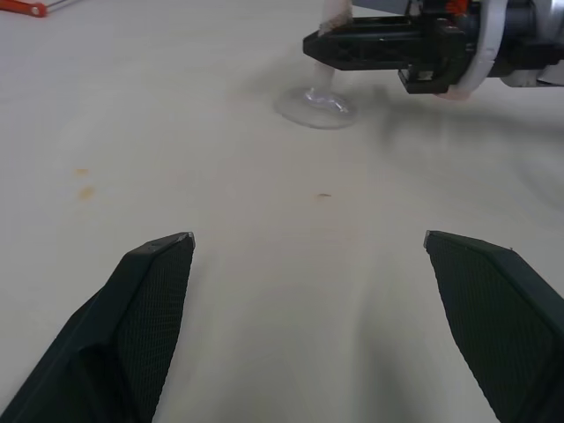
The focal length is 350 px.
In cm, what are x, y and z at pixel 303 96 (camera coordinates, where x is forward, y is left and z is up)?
(28.2, -1.4, 9.4)

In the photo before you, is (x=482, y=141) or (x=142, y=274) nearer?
(x=142, y=274)

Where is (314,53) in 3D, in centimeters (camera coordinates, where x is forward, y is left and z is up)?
(22.0, -1.7, 10.1)

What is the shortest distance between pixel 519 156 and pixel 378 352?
0.210 meters

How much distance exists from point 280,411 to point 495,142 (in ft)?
0.840

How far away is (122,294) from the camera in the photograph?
2.57 inches

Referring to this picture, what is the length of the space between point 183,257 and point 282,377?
0.059 meters

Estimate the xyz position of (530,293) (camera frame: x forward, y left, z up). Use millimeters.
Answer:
(65, -45, -15)

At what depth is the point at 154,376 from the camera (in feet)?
0.233

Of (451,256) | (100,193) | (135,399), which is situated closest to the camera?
(135,399)

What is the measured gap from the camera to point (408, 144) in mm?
252

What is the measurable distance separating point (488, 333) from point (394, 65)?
189 millimetres

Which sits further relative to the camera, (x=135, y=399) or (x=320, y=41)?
(x=320, y=41)

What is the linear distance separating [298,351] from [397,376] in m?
0.037

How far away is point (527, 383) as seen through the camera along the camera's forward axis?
0.205 ft

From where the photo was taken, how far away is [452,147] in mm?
258

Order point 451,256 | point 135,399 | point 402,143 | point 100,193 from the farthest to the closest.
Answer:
1. point 402,143
2. point 100,193
3. point 451,256
4. point 135,399

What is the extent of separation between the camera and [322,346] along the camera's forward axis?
13.3cm

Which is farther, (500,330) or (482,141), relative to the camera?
(482,141)

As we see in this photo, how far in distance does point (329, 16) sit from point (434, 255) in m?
0.169

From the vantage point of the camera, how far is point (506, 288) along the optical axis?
0.225 ft

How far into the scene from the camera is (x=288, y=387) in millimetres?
119

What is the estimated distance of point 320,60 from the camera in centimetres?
22.3
